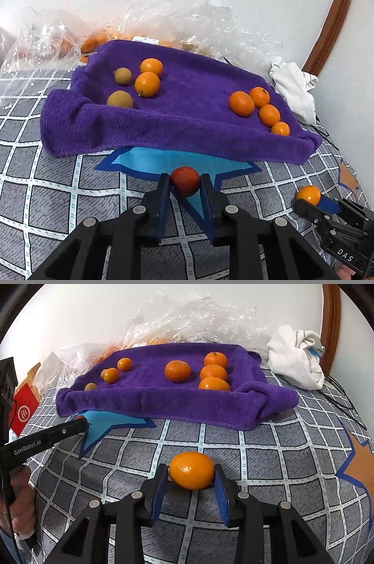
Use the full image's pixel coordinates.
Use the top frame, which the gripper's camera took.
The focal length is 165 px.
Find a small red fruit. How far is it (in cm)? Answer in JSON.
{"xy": [185, 179], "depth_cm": 11.4}
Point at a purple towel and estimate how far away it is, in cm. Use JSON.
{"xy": [187, 122], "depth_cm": 14.5}
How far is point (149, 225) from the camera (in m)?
0.070
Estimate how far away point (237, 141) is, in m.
0.165
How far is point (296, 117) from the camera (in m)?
0.336
